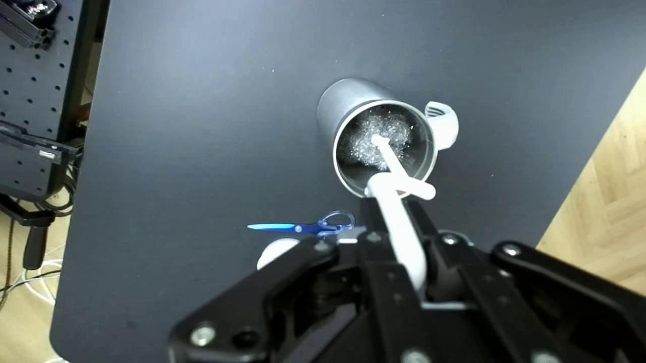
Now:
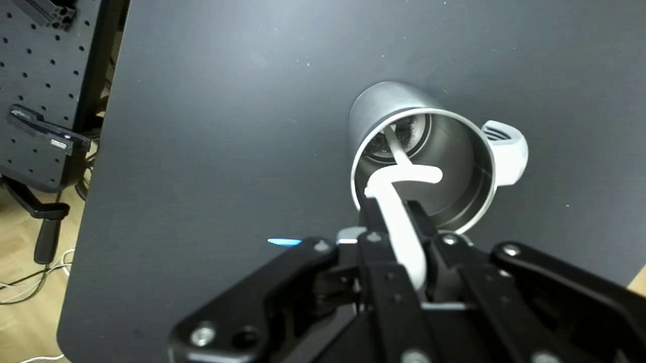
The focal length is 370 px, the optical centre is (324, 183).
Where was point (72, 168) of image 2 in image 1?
[57, 176]
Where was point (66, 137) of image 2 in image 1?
[53, 147]
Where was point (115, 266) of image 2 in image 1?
[105, 264]
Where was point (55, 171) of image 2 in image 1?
[41, 180]
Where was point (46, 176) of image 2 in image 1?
[33, 185]
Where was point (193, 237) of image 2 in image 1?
[178, 230]
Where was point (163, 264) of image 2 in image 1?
[152, 258]
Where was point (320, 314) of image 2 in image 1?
on the gripper
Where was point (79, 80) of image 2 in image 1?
[61, 95]
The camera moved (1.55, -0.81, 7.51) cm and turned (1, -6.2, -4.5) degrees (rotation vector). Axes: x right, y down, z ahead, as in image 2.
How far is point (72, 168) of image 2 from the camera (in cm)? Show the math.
In image 1: (57, 176)
Lens distortion: small
With the camera's turn undone = (57, 176) rotated by (-1, 6.2, 4.5) degrees = (115, 165)
Disparity in x = 115 − 72 = 43 px
Pixels from centre = 115 − 324 = -209 px
Depth = (focal length × move right − pixels from centre × move ahead) / disparity = (370 × 1.55 − (-209) × 7.51) / 43 = (573.5 − (-1569.59)) / 43 = 2143.09 / 43 = 49.8 cm
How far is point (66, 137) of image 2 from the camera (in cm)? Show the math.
In image 1: (53, 147)
Lens distortion: small
With the camera's turn undone = (53, 147) rotated by (-1, 6.2, 4.5) degrees = (114, 138)
Disparity in x = 114 − 66 = 48 px
Pixels from centre = 114 − 324 = -210 px
Depth = (focal length × move right − pixels from centre × move ahead) / disparity = (370 × 1.55 − (-210) × 7.51) / 48 = (573.5 − (-1577.1)) / 48 = 2150.6 / 48 = 44.8 cm
